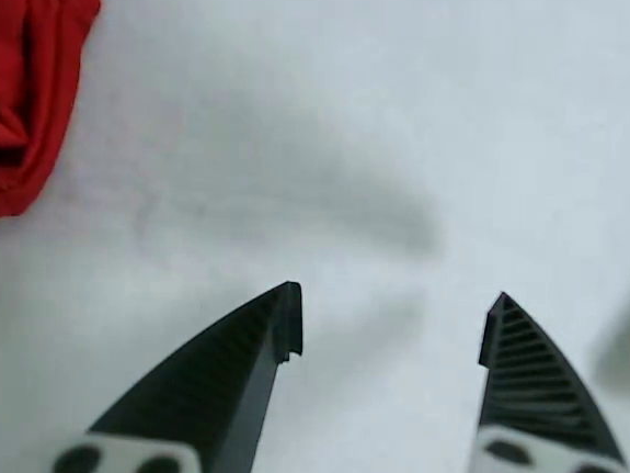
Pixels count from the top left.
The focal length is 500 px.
**Give me the depth of the surface at (115, 154).**
13.2 cm.

**The surface at (31, 466) is how far from the camera?**
7.0 cm.

**the depth at the surface at (272, 122)?**
12.8 cm.

**From where the camera sits, does the surface at (134, 203) lie nearer than the surface at (134, 408)? Reply YES or NO.**
NO.

**Which is at less depth: the surface at (10, 378) or the surface at (434, 23)?**
The surface at (434, 23).

**How far is the surface at (434, 23) away from the surface at (31, 466)?**
11.8 cm.

